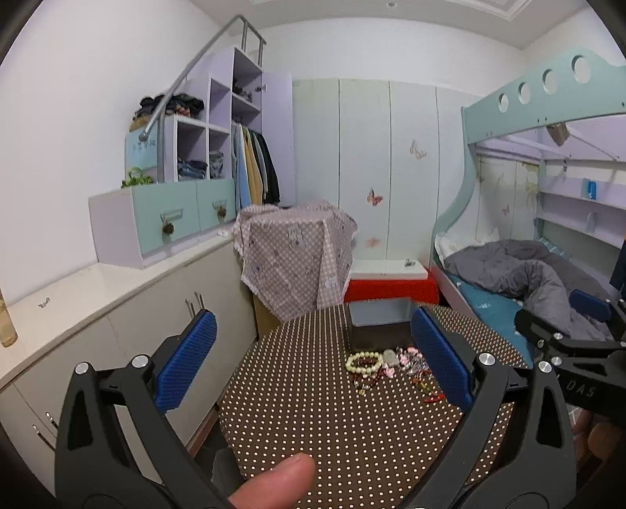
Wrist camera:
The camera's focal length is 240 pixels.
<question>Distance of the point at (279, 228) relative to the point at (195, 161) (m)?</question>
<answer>Roughly 0.55 meters.</answer>
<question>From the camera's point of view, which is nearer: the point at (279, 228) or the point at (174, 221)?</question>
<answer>The point at (174, 221) is nearer the lens.</answer>
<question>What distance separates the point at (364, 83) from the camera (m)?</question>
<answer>I'd say 1.57 meters.</answer>
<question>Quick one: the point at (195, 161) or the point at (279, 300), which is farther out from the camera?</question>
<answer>The point at (279, 300) is the more distant one.</answer>
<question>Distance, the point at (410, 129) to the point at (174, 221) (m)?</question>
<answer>~1.69 meters</answer>
